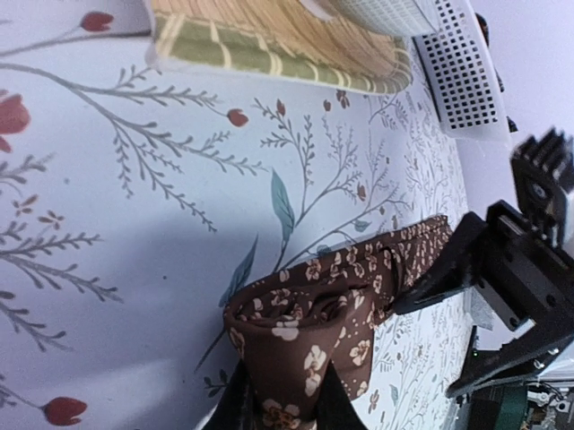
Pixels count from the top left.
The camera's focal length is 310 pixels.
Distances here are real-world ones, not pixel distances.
how far away is the spot at [176, 231] from the spot at [409, 294]
Use a full sentence.
Measured point to point, the spot at [409, 294] and the spot at [176, 231] are 14.7 centimeters apart.

camera to the spot at [282, 394] distance pls
Use a full sentence.
The camera sees the spot at [282, 394] at a depth of 6.4 centimeters.

In the actual world, the spot at [208, 322] is how far from the spot at [428, 366]? Use a full sentence.
A straight line from the spot at [208, 322] to the spot at [428, 366] would be 28.9 centimeters long.

The spot at [447, 103] is how far from the spot at [301, 255]? Use a full sentence.
The direct distance between the spot at [301, 255] and the spot at [447, 103] works out to 40.4 centimeters.

Tell me which of the spot at [208, 322] and the spot at [301, 255] sits nearer to the lens. Use a full sentence.
Comparing the spot at [208, 322] with the spot at [301, 255], the nearer to the camera is the spot at [208, 322].

What's the range from the camera to the spot at [447, 103]? Use a full sentence.
The distance from the camera to the spot at [447, 103] is 40.0 centimeters.

From where the camera stands, is the spot at [176, 231] or the spot at [428, 366] closer? Use a full sentence.
Out of the spot at [176, 231] and the spot at [428, 366], closest to the camera is the spot at [176, 231].

What is the depth value of the spot at [409, 294]? Use a full sentence.
By my estimate, the spot at [409, 294] is 17.4 centimeters from the camera.

